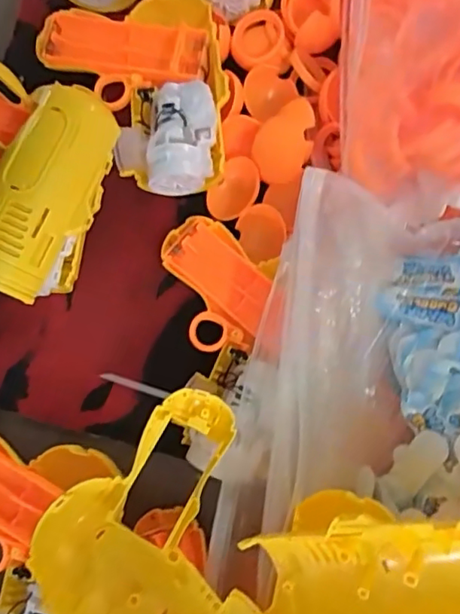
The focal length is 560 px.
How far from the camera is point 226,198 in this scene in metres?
0.38

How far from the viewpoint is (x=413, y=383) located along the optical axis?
11.42 inches

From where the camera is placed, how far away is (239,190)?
370 mm

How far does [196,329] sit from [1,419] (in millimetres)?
137

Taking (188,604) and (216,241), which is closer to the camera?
(188,604)

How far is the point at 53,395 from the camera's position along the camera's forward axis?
14.32 inches

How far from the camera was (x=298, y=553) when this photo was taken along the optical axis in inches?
10.84

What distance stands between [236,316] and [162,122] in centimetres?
13.0

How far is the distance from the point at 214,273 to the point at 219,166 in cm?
6.8

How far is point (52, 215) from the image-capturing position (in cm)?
32.7

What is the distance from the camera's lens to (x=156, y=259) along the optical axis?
0.37 metres

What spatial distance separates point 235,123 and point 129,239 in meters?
0.10

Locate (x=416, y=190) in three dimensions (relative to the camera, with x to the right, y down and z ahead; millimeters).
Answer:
(109, -68, 324)

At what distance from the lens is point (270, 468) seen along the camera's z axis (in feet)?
1.04

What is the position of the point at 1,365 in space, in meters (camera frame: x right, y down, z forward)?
(-0.147, 0.037, 0.366)

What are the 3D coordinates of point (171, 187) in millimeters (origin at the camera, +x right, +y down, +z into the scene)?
(-37, -77, 358)

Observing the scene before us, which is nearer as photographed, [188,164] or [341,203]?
[341,203]

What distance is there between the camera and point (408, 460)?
0.982 ft

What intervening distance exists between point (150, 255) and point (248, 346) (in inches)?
3.55

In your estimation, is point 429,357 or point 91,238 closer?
point 429,357

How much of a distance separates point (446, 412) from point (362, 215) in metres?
0.11
